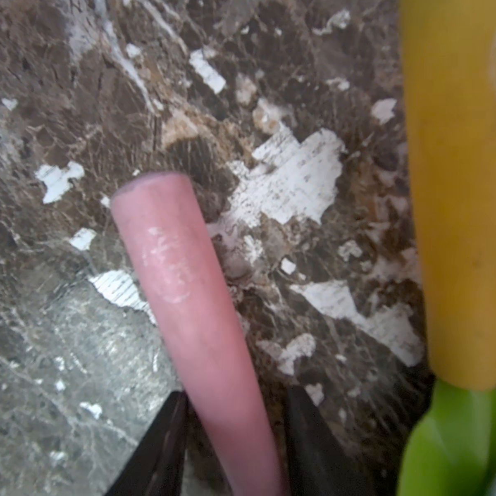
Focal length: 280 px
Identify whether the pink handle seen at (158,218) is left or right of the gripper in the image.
left
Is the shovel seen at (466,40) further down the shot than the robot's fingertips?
no
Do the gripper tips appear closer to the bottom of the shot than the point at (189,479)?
no
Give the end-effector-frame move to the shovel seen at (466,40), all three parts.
49 millimeters right, 98 millimeters up and 8 millimeters forward
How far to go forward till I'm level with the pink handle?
roughly 6 millimeters
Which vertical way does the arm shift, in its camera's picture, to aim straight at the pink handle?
up
